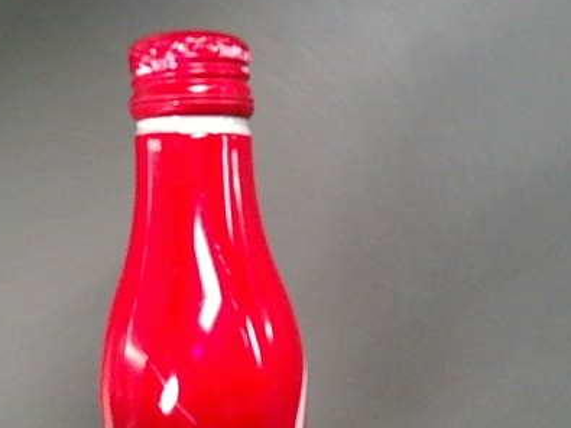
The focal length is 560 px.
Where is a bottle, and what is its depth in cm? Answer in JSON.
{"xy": [204, 367], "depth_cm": 11.2}
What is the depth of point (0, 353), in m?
0.309
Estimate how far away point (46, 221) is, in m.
0.301
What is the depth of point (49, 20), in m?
0.291
